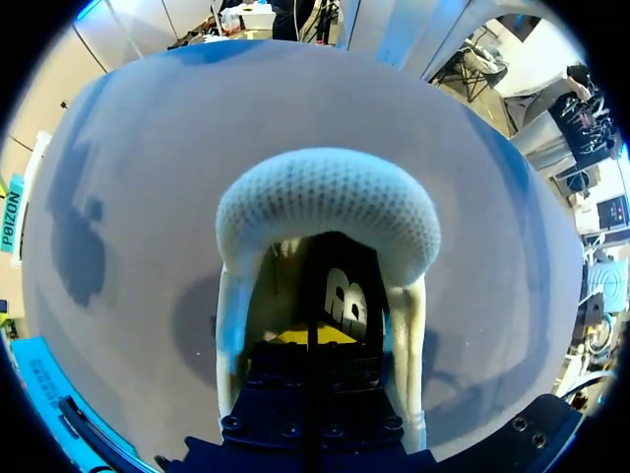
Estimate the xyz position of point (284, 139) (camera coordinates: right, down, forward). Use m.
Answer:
(-0.024, -0.084, 0.157)

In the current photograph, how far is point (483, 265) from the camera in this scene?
0.157 m

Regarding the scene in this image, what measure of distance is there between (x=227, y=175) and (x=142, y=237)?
9.8cm

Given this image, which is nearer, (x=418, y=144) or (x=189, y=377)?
(x=189, y=377)

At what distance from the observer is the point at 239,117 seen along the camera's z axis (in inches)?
6.20

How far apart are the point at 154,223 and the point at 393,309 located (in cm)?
18.7

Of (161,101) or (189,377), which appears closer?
(189,377)

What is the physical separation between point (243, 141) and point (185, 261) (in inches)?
4.30

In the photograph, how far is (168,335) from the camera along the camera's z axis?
0.431ft

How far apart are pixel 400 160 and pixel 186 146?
0.194 metres

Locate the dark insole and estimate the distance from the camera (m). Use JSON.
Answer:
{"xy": [346, 305], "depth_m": 0.101}

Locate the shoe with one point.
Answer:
(325, 197)

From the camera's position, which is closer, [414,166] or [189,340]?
[189,340]

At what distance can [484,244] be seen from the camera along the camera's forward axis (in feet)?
0.524

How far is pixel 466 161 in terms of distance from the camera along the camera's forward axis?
0.170 meters

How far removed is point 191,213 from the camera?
14.5cm

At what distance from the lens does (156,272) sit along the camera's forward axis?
13.7 cm

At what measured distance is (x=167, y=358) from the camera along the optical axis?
0.128 meters

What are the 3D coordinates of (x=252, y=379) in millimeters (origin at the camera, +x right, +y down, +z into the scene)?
(-22, 49, 60)
